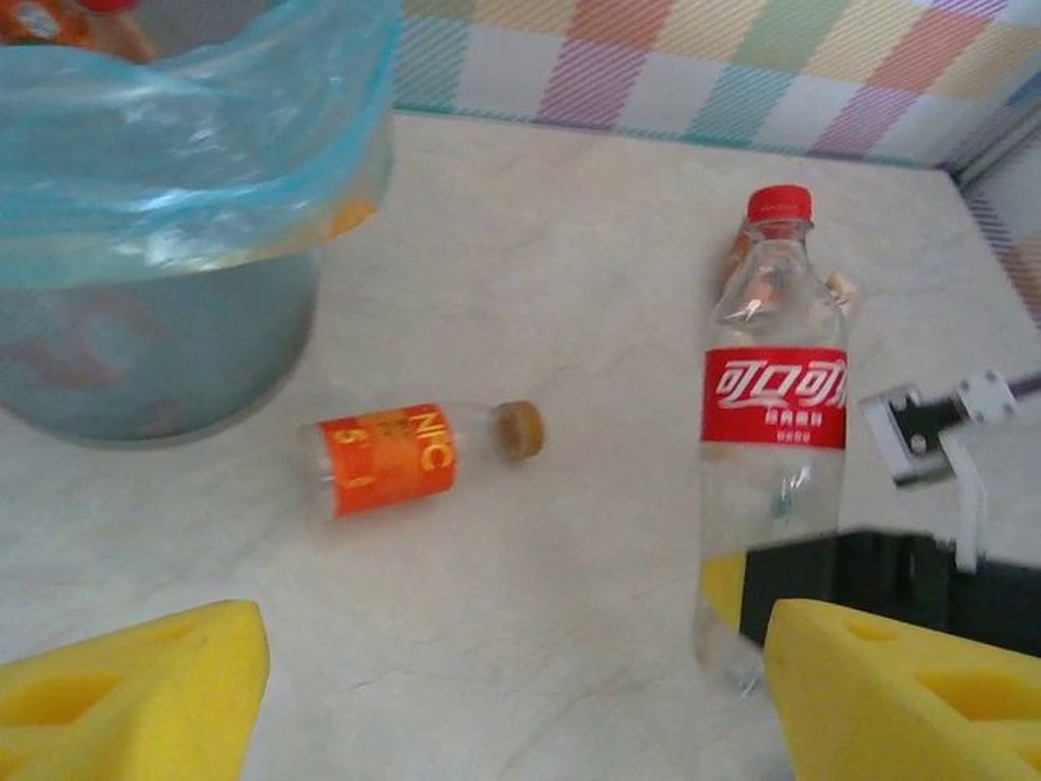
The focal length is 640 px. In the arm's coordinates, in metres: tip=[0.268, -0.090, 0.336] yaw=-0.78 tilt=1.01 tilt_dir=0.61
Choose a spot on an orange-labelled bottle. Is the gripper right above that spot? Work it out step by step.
Orange-labelled bottle: pixel (399, 458)
Where the gripper would land: (356, 728)
Offset right in the image: about 0.004 m
Offset up in the image: about 0.138 m
Image right, in the arm's axes = (cos(yaw), sin(yaw)) = (cos(-0.78), sin(-0.78)) = (0.711, -0.703)
Image up, in the arm's axes = (-sin(yaw), cos(yaw)) = (0.703, 0.711)
Move = offset right * image right + offset up * image up = 0.004 * (0.711, -0.703) + 0.138 * (0.703, 0.711) = (0.100, 0.095) m
Goal = tip + move = (0.268, -0.090) + (0.100, 0.095) = (0.368, 0.005) m
Length of the move = sqrt(0.100^2 + 0.095^2) = 0.138 m
Lined up (within 0.02 m)? 0.138 >= 0.02, so no
